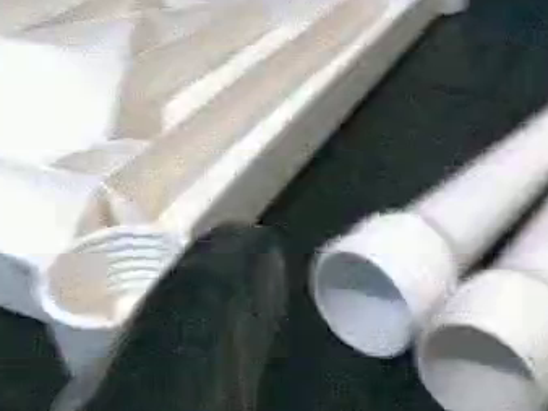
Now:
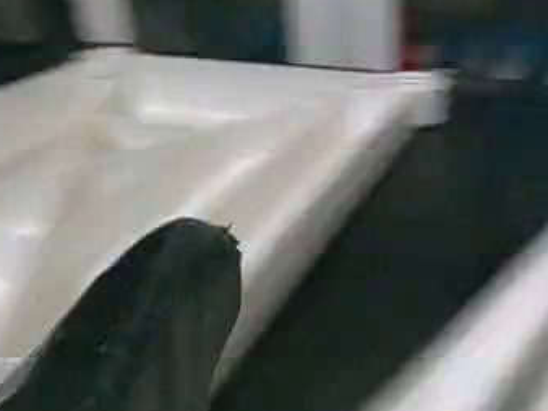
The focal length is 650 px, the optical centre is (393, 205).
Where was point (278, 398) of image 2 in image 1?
[333, 195]
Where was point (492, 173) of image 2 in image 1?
[507, 52]
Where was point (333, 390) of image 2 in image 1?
[377, 193]
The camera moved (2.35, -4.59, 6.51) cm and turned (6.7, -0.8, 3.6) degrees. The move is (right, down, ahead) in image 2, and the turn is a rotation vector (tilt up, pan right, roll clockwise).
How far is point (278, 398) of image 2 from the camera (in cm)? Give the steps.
In image 1: (333, 195)
Lens distortion: small
With the camera's turn undone = (333, 195) rotated by (-6.7, 0.8, -3.6) degrees = (344, 275)
Shift in y = 275 - 398 = -123 px
Pixels from centre = 275 - 205 = 70 px
Depth = (focal length · move down - pixels from centre · move ahead) / shift = (650 · (-4.59) - 70 · 6.51) / (-123) = (-2983.5 - 455.7) / (-123) = -3439.2 / (-123) = 28.0 cm
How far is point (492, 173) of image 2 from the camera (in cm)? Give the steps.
In image 1: (507, 52)
Lens distortion: small
With the camera's turn undone = (507, 52) rotated by (-6.7, 0.8, -3.6) degrees = (507, 123)
Shift in y = 123 - 173 = -50 px
Pixels from centre = 123 - 205 = -82 px
Depth = (focal length · move down - pixels from centre · move ahead) / shift = (650 · (-4.59) - (-82) · 6.51) / (-50) = (-2983.5 - (-533.82)) / (-50) = -2449.68 / (-50) = 49.0 cm
